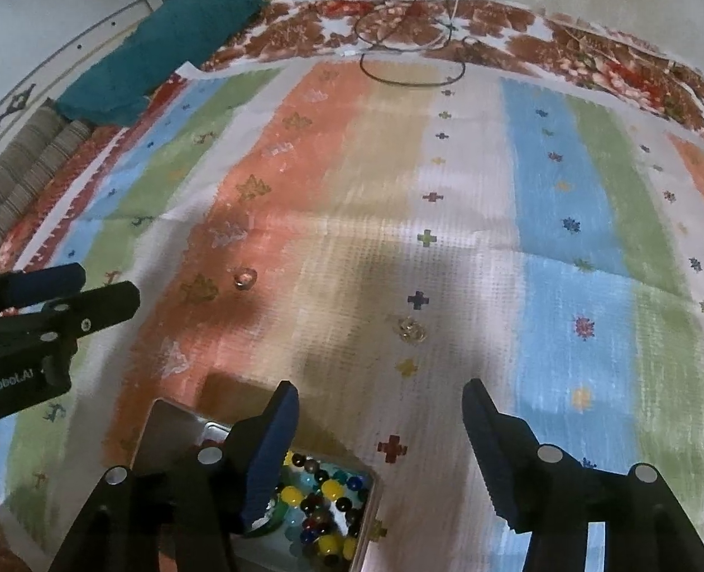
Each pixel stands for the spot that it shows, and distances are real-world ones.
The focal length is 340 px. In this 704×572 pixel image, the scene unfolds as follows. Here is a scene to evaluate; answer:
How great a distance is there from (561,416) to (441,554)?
0.128 m

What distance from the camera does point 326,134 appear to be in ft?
1.290

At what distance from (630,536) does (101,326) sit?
0.183 m

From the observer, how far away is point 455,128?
378 millimetres

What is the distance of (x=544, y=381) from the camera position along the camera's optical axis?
8.38 inches

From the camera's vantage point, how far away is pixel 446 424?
209 millimetres

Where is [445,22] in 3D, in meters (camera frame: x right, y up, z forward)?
(0.185, 0.584, 0.569)

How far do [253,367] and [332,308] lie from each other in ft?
0.251

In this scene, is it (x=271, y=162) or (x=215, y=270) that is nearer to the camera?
(x=215, y=270)

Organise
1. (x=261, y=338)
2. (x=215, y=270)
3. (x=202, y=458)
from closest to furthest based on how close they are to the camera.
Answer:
(x=202, y=458), (x=261, y=338), (x=215, y=270)

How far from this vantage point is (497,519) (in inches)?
6.54

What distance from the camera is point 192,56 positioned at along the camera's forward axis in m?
0.590

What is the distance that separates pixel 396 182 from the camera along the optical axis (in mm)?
333

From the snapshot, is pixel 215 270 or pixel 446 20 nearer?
pixel 215 270

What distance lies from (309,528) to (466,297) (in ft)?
0.667

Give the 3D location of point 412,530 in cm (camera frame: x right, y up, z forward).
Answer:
(3.5, -15.3, 17.3)

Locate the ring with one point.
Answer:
(245, 277)

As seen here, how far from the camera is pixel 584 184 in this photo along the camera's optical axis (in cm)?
31.3
